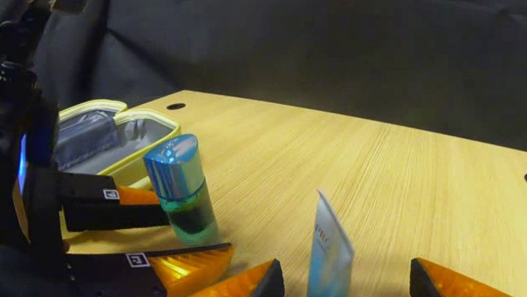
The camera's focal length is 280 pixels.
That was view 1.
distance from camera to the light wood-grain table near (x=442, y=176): 317 mm
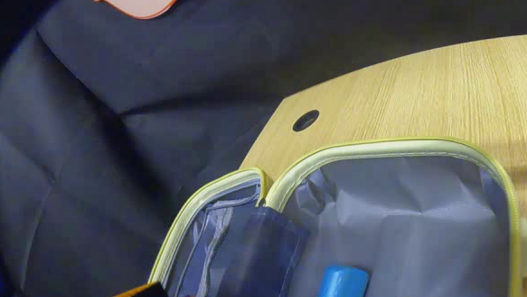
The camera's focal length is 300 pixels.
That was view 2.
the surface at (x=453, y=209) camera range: 185 mm
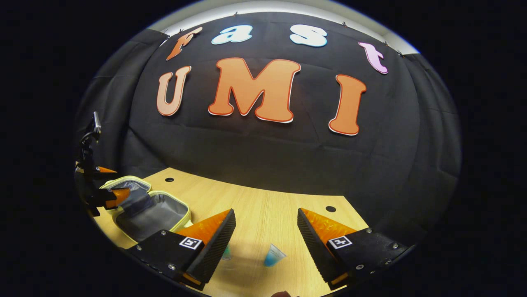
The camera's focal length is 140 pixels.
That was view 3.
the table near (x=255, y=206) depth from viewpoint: 485 mm
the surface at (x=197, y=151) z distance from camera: 578 mm
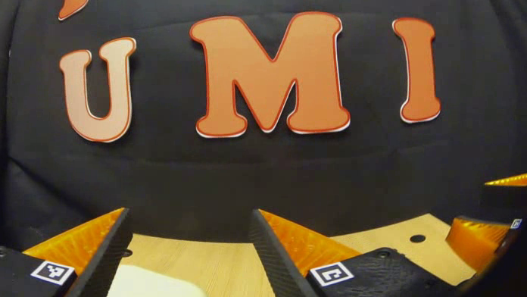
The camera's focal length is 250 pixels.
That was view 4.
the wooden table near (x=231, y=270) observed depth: 563 mm
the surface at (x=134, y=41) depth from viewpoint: 500 mm
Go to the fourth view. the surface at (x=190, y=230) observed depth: 663 mm
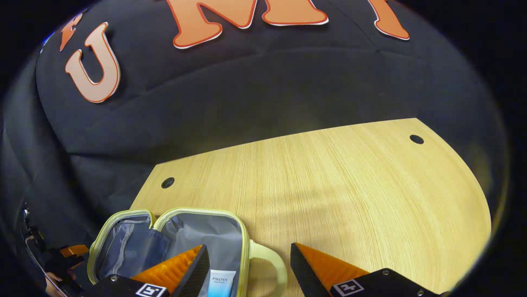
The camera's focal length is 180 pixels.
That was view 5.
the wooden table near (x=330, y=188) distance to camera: 353 mm
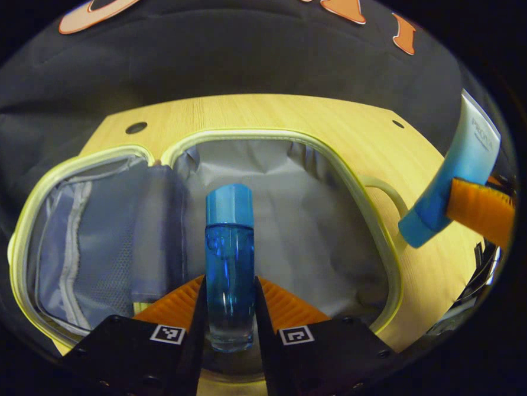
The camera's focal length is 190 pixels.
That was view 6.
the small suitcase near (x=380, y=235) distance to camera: 166 mm
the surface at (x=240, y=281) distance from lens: 124 mm
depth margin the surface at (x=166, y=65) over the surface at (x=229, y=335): 189 mm
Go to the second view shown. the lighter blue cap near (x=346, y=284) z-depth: 198 mm
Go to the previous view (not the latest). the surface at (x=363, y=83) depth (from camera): 391 mm
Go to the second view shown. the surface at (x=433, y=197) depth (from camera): 198 mm
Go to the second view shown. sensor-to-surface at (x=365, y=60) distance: 448 mm
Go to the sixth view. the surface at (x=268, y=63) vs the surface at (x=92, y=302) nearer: the surface at (x=92, y=302)
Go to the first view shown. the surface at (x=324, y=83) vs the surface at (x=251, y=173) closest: the surface at (x=251, y=173)
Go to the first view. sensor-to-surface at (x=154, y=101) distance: 761 mm
